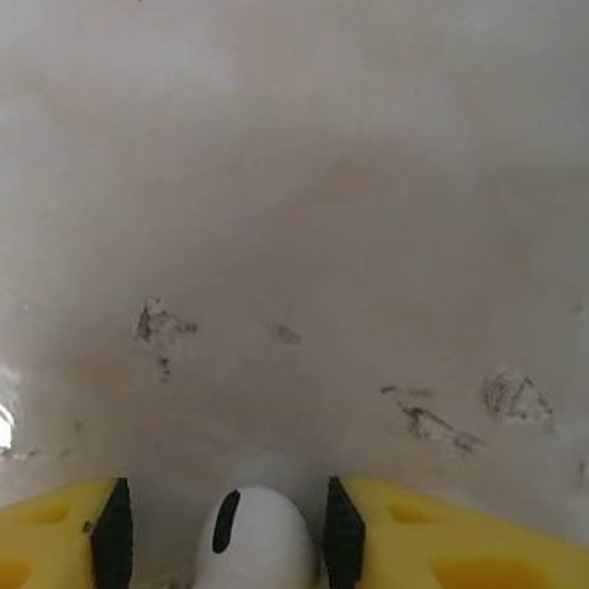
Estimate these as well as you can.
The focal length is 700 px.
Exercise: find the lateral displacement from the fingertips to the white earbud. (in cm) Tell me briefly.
Best guess: 0.2 cm to the right.
